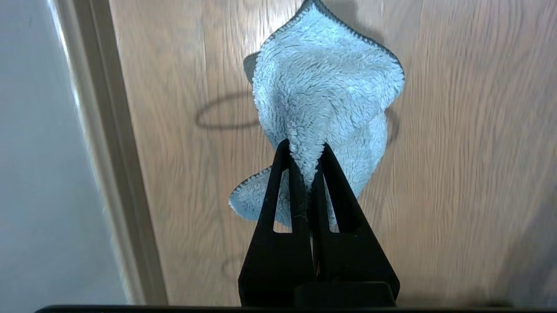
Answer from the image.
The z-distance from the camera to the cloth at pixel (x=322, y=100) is 4.9 inches.
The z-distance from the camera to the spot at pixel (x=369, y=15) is 12.9 inches.
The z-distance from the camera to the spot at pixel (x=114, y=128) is 15.1 inches.
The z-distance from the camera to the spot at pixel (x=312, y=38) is 5.8 inches.
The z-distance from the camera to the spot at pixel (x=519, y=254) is 17.7 inches.
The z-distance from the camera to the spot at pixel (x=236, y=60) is 14.3 inches.
